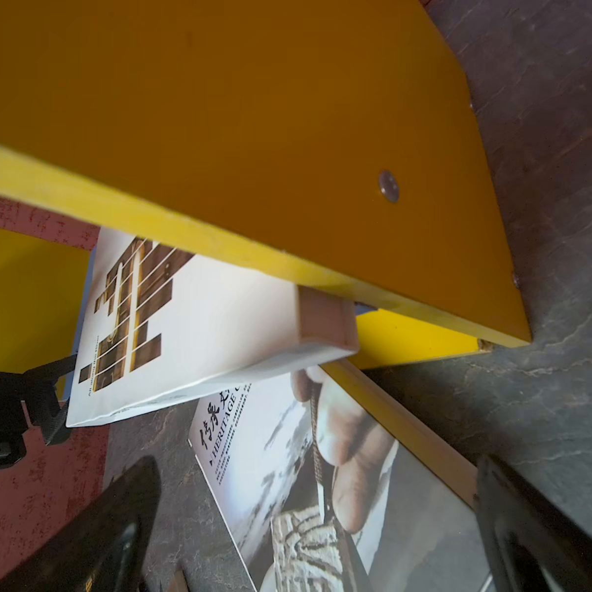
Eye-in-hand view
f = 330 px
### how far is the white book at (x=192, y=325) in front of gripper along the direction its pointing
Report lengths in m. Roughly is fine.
The axial distance from the jaws to the white book at (x=192, y=325) is 0.04 m.

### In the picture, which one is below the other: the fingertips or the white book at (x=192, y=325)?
The fingertips appear below the white book at (x=192, y=325) in the picture.

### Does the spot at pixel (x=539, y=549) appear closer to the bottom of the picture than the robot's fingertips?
Yes.

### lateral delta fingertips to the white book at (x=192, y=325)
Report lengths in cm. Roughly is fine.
In the left-right direction, the white book at (x=192, y=325) is displaced from the claw by 5 cm to the left.

